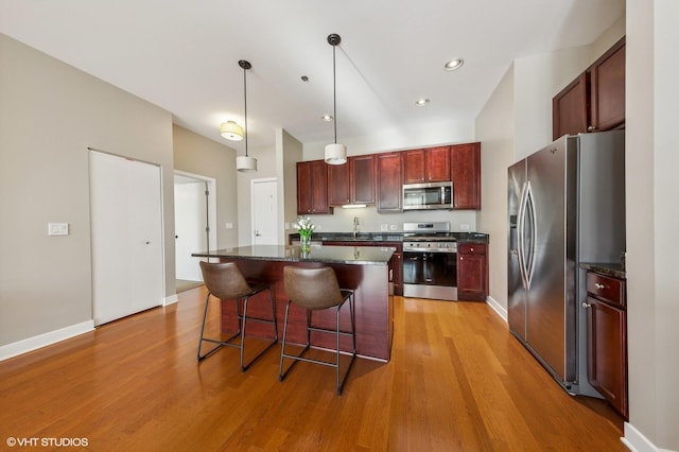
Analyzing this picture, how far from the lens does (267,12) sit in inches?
73.2

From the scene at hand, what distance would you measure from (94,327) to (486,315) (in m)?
4.66

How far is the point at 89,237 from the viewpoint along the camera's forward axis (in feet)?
8.70

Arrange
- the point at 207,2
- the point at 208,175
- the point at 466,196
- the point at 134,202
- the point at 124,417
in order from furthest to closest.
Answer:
the point at 208,175 > the point at 466,196 > the point at 134,202 > the point at 207,2 > the point at 124,417

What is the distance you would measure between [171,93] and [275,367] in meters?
3.47

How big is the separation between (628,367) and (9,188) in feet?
15.6

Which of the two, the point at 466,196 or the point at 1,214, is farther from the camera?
the point at 466,196

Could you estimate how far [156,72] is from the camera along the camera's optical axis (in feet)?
8.52

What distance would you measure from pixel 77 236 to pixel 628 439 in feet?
15.4

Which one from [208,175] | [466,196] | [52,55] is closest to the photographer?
[52,55]

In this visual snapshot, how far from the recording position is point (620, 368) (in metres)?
1.32

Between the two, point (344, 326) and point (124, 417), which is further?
point (344, 326)

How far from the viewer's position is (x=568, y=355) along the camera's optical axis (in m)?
1.60

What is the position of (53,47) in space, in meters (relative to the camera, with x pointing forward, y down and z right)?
(2.22, -1.70, -2.73)

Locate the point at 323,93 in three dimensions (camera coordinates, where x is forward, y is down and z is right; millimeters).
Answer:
(3078, -1742, -217)

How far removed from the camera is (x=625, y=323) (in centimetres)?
128

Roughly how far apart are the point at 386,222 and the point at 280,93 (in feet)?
8.99

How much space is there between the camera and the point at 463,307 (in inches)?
126

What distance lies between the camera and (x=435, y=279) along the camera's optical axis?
3.51 metres

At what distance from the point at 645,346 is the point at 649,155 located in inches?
37.0

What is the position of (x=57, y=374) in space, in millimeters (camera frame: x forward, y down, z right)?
(1865, 1183, -2252)

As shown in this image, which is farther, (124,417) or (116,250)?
(116,250)

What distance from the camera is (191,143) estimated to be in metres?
4.20
